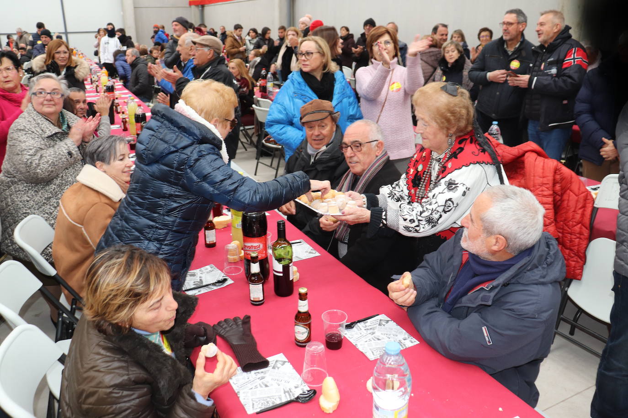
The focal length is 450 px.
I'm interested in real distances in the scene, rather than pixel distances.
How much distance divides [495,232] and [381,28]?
2950 millimetres

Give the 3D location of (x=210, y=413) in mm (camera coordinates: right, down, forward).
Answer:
(-341, 672, 1490)

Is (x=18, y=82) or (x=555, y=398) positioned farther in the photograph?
(x=18, y=82)

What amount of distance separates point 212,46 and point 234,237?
270 centimetres

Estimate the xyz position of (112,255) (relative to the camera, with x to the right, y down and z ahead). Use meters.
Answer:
(-0.65, 0.15, 1.47)

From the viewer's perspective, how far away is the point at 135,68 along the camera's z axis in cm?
848

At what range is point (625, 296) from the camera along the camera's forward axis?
2076 millimetres

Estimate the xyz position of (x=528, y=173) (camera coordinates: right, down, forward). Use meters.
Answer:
(1.26, -0.21, 2.67)

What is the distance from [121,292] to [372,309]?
1.07 meters

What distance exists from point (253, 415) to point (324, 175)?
6.73 feet

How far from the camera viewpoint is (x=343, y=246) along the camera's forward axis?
2898mm

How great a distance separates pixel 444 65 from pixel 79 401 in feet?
22.1

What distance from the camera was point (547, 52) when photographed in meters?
4.85

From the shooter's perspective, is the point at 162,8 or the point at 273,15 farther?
the point at 162,8

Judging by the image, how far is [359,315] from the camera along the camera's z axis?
6.53 ft

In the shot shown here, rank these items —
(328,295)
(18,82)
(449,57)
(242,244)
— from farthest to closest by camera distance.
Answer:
(449,57), (18,82), (242,244), (328,295)

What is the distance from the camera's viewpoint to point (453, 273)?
6.42ft

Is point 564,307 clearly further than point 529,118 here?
No

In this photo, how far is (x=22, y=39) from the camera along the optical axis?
15391 millimetres

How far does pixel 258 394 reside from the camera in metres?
1.53

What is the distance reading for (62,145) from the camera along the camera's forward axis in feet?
10.3

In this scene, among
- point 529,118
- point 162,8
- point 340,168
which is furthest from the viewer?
point 162,8

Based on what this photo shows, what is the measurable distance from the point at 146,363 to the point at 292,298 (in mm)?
801
